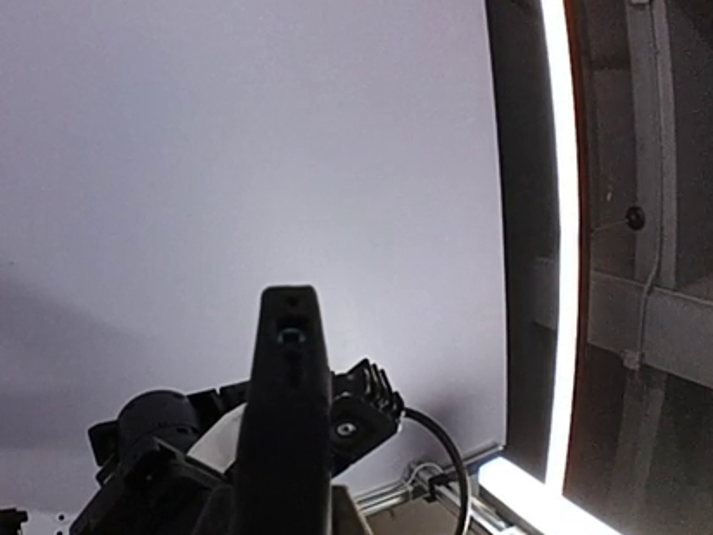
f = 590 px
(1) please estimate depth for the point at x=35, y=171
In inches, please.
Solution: Measured from the camera, the point at x=35, y=171 is 23.8 in away.
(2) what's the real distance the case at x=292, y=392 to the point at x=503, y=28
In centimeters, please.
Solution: In the real scene, the case at x=292, y=392 and the point at x=503, y=28 are separated by 296.5 cm, point to point.
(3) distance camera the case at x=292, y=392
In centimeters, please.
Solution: Looking through the camera, the case at x=292, y=392 is about 8.0 cm away.
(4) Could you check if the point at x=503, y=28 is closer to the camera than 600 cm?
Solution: Yes
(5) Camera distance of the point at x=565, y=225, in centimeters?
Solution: In camera coordinates, the point at x=565, y=225 has a depth of 222.1 cm.
